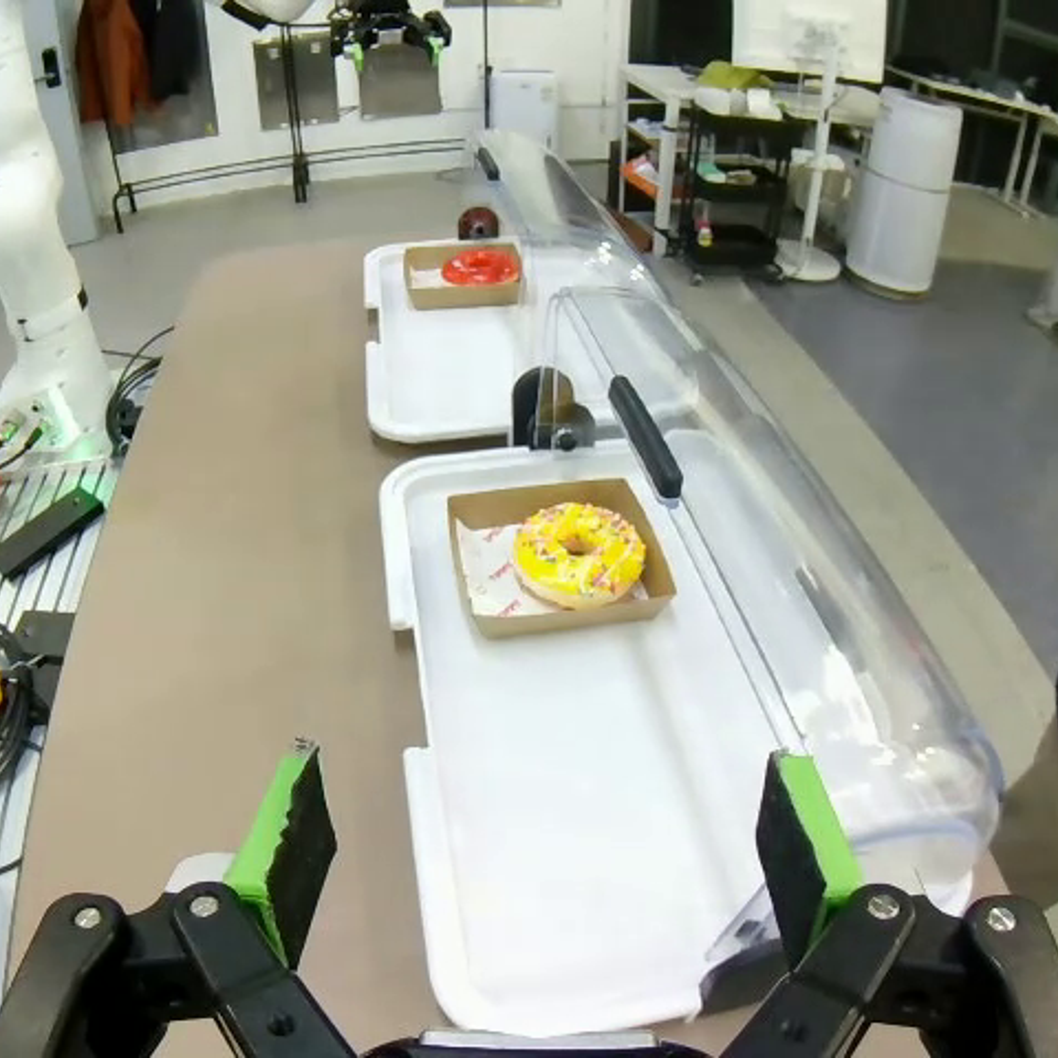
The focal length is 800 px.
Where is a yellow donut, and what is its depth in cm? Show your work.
Location: (580, 556)
Edge pixels: (514, 556), (644, 556)
Size in the image = 644 - 514 = 130 px
Real size ≈ 9.1 cm
Distance from the camera = focal length · real size / size in the image = 800 · 9.1 / 130 = 56.0 cm
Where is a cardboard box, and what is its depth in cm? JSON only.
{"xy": [508, 505], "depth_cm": 61.6}
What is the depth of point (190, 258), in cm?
325.6
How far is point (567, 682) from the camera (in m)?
0.511
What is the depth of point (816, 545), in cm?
35.9
